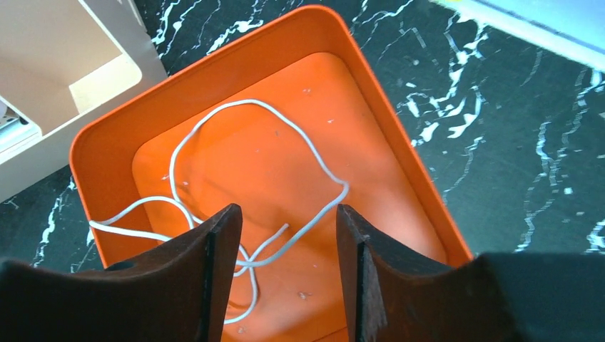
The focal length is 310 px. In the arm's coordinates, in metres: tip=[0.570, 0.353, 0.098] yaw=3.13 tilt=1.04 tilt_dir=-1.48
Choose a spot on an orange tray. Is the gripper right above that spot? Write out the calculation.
Orange tray: at (295, 65)
Where the gripper would land: (307, 214)
Gap right in the image: about -0.007 m
Gap up in the image: about 0.109 m
Image right, in the arm's axes = (cos(yaw), sin(yaw)) = (cos(3.13), sin(3.13)) = (-1.000, 0.012)
Image up, in the arm's axes = (-sin(yaw), cos(yaw)) = (-0.012, -1.000)
Move = gap right * image right + gap up * image up = -0.007 * (-1.000, 0.012) + 0.109 * (-0.012, -1.000) = (0.006, -0.109) m
New position = tip + move = (0.570, 0.353) + (0.006, -0.109) = (0.576, 0.244) m
Length of the move = sqrt(0.006^2 + (-0.109)^2) = 0.109 m
Lined up (within 0.02 m)? 0.109 >= 0.02, so no
